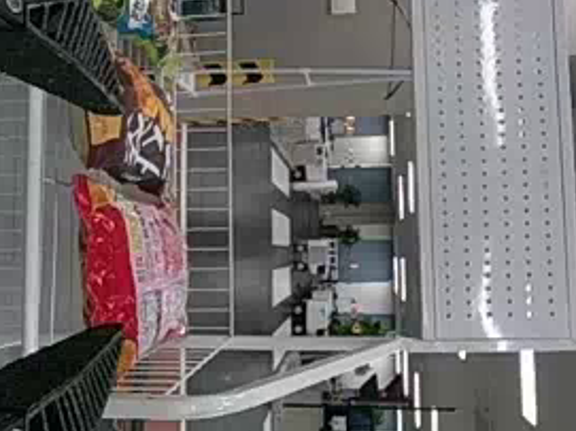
| measured depth of pixel [449, 173] | 56.6 cm |
| depth reading for pixel [466, 291] | 55.3 cm |
| pixel [549, 147] depth | 55.6 cm |
| distance from camera to pixel [483, 37] | 57.3 cm |
